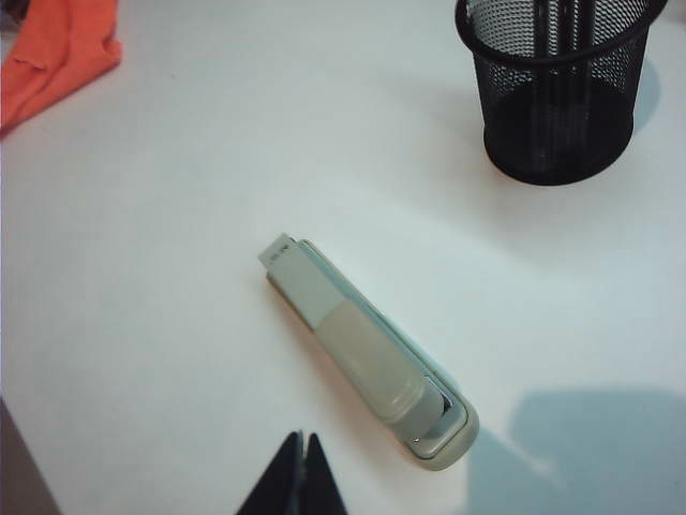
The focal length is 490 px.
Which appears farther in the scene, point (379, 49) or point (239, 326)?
point (379, 49)

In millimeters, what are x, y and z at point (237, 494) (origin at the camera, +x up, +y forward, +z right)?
(-131, 270, -61)

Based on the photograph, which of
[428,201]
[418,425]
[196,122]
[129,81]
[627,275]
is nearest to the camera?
[418,425]

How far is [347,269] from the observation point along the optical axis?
0.309 metres

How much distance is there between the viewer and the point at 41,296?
40.5cm

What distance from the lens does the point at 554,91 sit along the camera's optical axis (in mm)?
232

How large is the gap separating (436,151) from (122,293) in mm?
255

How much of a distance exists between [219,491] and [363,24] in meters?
0.366

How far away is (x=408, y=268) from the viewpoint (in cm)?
29.4

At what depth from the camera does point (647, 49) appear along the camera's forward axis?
0.304 metres

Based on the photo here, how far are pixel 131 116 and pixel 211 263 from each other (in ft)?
0.719

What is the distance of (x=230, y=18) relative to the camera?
491 millimetres

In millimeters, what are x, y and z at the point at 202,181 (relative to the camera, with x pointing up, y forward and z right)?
(60, 397, -120)

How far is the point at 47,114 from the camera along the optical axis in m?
0.539

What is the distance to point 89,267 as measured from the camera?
1.311 ft

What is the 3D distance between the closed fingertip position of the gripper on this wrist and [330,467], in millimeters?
178

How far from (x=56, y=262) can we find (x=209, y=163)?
6.21 inches

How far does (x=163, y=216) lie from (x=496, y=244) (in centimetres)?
26.3

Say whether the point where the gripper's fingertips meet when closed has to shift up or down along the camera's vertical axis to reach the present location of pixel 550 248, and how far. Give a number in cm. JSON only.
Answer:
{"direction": "up", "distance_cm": 4.1}

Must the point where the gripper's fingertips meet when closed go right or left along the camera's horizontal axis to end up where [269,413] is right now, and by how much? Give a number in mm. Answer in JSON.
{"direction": "left", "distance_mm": 37}

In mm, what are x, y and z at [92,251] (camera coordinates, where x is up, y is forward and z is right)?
(4, 407, -213)

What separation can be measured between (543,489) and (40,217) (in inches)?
18.32

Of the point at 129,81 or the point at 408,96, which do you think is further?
the point at 129,81

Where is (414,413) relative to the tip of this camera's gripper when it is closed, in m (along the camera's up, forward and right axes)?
(-0.028, 0.107, 0.036)

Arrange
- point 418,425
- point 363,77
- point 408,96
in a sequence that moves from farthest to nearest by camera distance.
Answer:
point 363,77 → point 408,96 → point 418,425

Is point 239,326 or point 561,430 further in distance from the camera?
point 239,326

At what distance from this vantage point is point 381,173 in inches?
13.18
